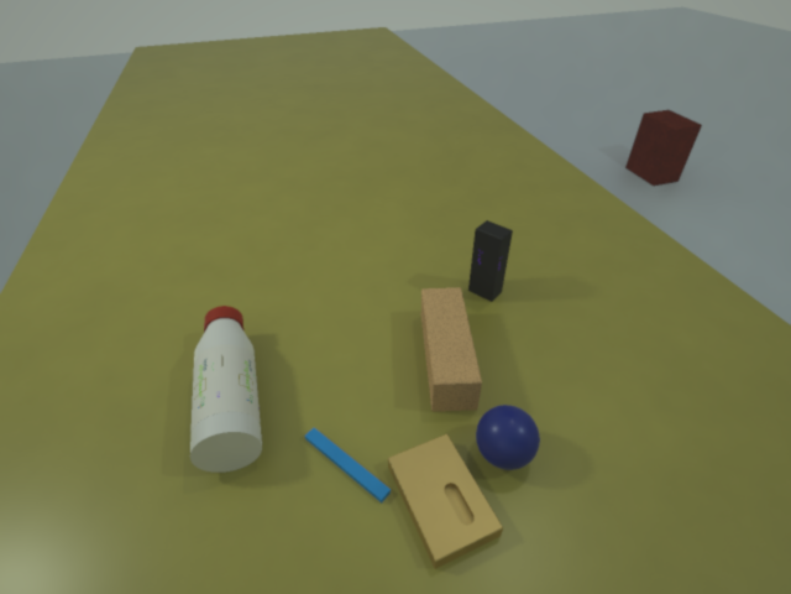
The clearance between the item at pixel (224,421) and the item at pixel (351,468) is 2.9 cm.
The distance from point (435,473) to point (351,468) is 5.4 cm.
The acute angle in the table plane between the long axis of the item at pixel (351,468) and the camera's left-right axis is 40 deg.
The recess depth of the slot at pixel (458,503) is 0.5 cm.
